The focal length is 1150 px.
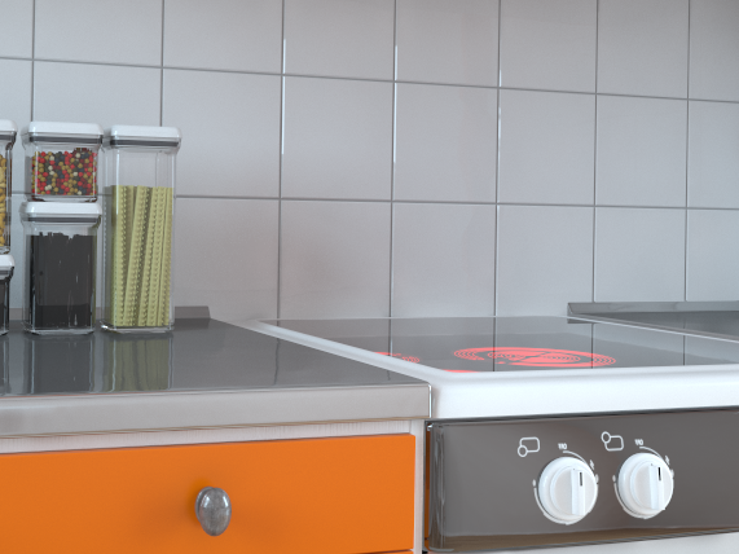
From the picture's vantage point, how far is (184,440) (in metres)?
0.99

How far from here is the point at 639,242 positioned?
6.57 feet

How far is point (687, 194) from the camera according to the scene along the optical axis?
2.04 m

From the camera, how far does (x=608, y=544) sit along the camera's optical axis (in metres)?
1.17

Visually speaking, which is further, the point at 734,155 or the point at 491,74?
the point at 734,155

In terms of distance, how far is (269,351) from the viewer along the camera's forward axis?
4.17 ft

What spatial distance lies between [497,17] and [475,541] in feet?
3.34

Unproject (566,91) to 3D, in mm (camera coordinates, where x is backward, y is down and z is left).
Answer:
(-1928, -307, -322)

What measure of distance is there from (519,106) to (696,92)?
355mm

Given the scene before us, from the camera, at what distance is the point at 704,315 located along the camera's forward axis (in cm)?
196

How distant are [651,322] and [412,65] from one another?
0.53 meters

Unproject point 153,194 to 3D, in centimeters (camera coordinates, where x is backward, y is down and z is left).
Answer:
(-142, -10, 27)

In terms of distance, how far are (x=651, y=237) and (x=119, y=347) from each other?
3.51 feet

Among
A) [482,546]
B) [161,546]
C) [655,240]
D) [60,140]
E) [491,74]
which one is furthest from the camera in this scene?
[655,240]

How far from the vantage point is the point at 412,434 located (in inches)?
42.5

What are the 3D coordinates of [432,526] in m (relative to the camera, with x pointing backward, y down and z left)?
(-1.09, 0.23, -0.06)

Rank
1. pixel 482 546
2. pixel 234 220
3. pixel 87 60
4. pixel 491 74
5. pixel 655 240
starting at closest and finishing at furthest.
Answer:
pixel 482 546
pixel 87 60
pixel 234 220
pixel 491 74
pixel 655 240

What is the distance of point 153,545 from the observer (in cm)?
97

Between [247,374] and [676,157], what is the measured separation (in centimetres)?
118

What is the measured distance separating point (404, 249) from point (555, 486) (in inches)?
29.6

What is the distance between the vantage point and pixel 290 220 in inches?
67.9

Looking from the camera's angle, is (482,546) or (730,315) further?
(730,315)
